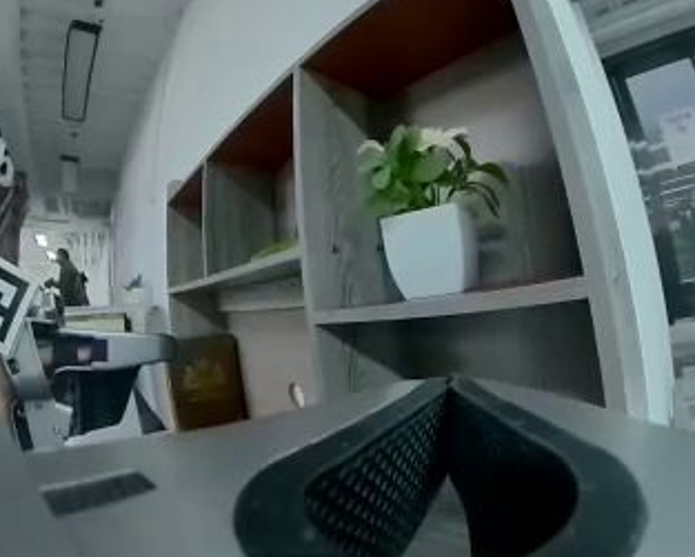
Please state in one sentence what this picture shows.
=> The picture shows a wooden shelving unit holding a plant in a white pot, viewed from behind the dark fingers of a gripper in an indoor space.
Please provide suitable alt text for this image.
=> A robotic gripper in front of wooden shelves with a white potted plant.
The point at (272, 103): how much farther than the point at (427, 218)?
=> 17.1 cm.
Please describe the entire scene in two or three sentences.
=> A grey wood-grain shelving unit with open compartments stands against a white wall, and a leafy plant with white flowers sits in a white pot on one of its shelves. Two dark gripper fingers with a textured inner surface appear in the foreground above a grey surface. To the left, some equipment is visible, and a person in dark clothing stands in the background beneath ceiling lights.
